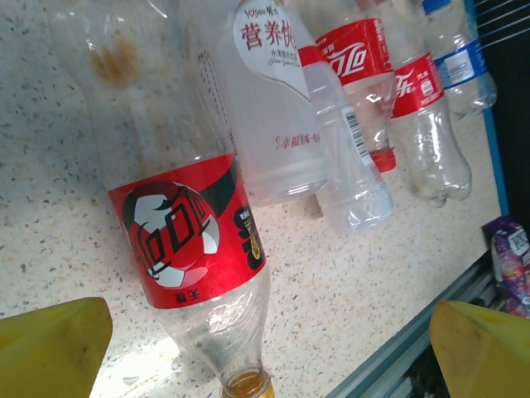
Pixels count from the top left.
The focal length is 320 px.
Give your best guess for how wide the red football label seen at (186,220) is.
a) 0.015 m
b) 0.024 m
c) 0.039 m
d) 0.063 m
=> d) 0.063 m
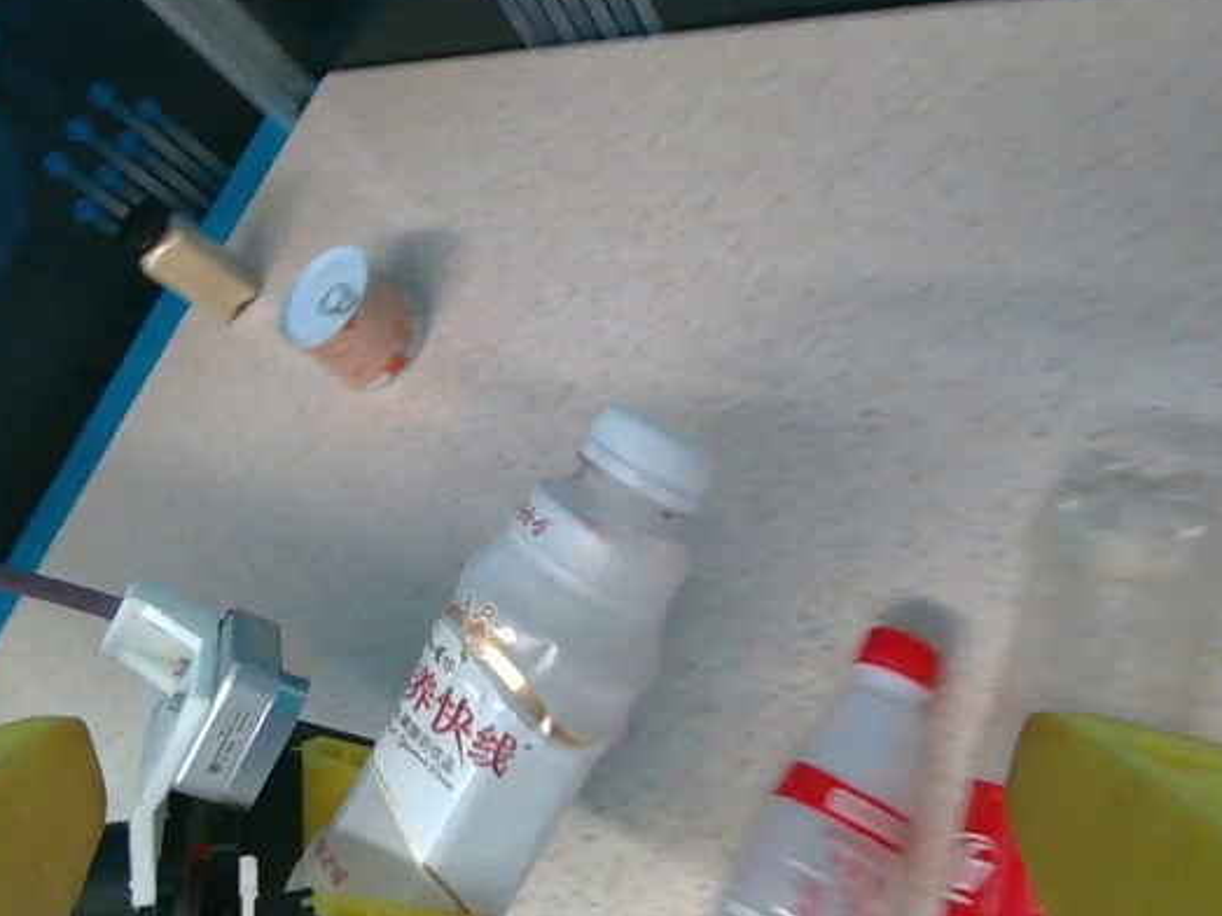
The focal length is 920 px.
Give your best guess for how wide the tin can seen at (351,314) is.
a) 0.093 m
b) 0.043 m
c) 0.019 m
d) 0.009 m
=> a) 0.093 m
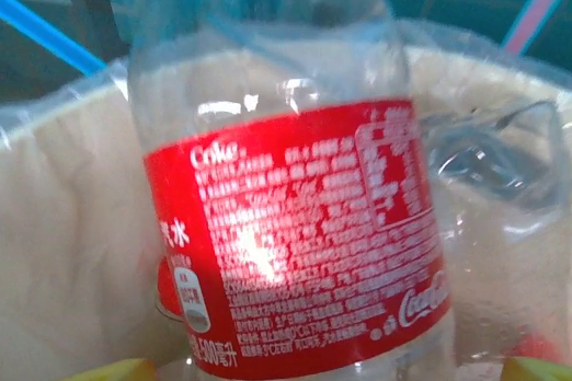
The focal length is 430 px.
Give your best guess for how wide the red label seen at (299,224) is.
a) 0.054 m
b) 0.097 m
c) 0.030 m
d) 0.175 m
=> a) 0.054 m
